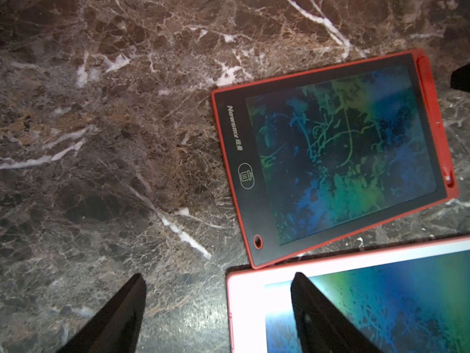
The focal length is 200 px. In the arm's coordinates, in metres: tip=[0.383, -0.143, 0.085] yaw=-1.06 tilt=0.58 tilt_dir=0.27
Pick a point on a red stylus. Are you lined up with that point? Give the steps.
Red stylus: pixel (428, 106)
Going straight down, the gripper lands at: (205, 246)
Offset right in the image ≈ 0.221 m
Offset up in the image ≈ 0.120 m
Image right, in the arm's axes = (cos(yaw), sin(yaw)) = (cos(-1.06), sin(-1.06)) = (0.489, -0.872)
Image up, in the arm's axes = (-sin(yaw), cos(yaw)) = (0.872, 0.489)
Move = offset right · image right + offset up · image up = 0.221 · (0.489, -0.872) + 0.120 · (0.872, 0.489) = (0.213, -0.134) m
Target = tip + move = (0.383, -0.143) + (0.213, -0.134) = (0.596, -0.277) m
Length of the move = √(0.213² + (-0.134)²) = 0.252 m
Lined up (within 0.02 m)? 0.252 ≥ 0.02, so no
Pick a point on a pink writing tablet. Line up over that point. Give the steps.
Pink writing tablet: pixel (367, 306)
Going straight down, the gripper lands at: (205, 246)
Offset right in the image ≈ 0.144 m
Offset up in the image ≈ -0.052 m
Image right, in the arm's axes = (cos(yaw), sin(yaw)) = (cos(-1.06), sin(-1.06)) = (0.489, -0.872)
Image up, in the arm's axes = (-sin(yaw), cos(yaw)) = (0.872, 0.489)
Move = offset right · image right + offset up · image up = 0.144 · (0.489, -0.872) + (-0.052) · (0.872, 0.489) = (0.025, -0.151) m
Target = tip + move = (0.383, -0.143) + (0.025, -0.151) = (0.408, -0.294) m
Length of the move = √(0.025² + (-0.151)²) = 0.153 m
Lined up before moving (within 0.02 m)? 0.153 ≥ 0.02, so no
